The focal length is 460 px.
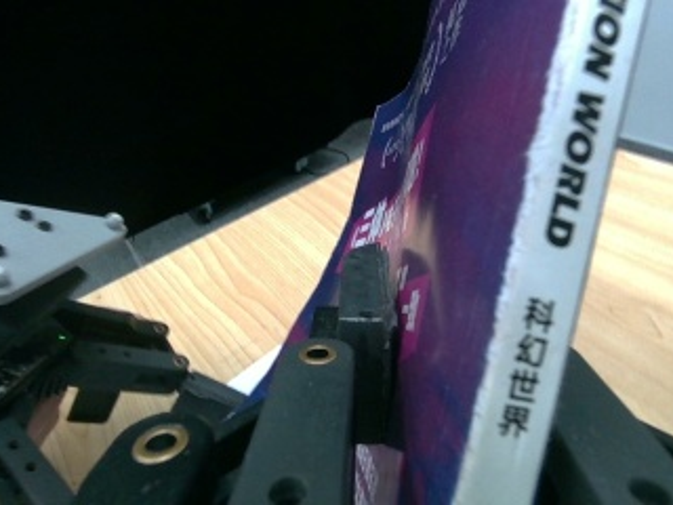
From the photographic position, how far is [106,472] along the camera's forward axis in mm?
57

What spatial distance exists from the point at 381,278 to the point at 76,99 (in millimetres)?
1230

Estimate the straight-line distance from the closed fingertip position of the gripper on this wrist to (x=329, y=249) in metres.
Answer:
0.254

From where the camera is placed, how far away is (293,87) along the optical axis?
1405mm

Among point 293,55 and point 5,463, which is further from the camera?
point 293,55

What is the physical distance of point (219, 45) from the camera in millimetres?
1220

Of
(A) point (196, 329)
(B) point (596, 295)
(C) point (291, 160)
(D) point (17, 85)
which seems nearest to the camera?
(B) point (596, 295)

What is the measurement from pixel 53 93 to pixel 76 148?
134mm

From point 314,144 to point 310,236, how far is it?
123.3cm

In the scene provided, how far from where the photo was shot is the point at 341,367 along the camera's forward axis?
0.234 feet

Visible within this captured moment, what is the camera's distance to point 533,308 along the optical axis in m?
0.045

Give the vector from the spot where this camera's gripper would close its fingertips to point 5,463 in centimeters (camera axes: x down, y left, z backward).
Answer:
(6.1, 12.1, -4.0)

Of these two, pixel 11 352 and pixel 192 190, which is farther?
pixel 192 190

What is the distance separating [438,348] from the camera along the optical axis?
0.063m

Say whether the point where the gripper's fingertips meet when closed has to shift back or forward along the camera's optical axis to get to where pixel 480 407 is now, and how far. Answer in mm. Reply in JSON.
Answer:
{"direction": "back", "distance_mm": 65}

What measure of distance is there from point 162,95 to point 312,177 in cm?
60.5

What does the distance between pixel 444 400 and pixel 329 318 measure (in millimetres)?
43

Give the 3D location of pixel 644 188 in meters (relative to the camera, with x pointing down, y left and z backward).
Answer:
(-0.052, -0.252, -0.355)

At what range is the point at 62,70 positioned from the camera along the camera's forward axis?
1.055 m

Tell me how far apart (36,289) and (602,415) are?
174 millimetres

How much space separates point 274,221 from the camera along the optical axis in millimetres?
411

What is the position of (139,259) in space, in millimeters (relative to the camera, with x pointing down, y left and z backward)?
(23, 620, -1491)

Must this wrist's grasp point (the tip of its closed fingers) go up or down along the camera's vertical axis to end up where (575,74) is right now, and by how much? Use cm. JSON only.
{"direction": "up", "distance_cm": 2.4}

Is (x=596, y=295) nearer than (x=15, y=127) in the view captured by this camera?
Yes

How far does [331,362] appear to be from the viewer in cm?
7.2

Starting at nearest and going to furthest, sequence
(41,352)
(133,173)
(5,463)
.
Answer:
(5,463) → (41,352) → (133,173)

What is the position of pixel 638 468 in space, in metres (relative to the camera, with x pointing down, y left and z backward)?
(0.025, -0.035, -0.050)
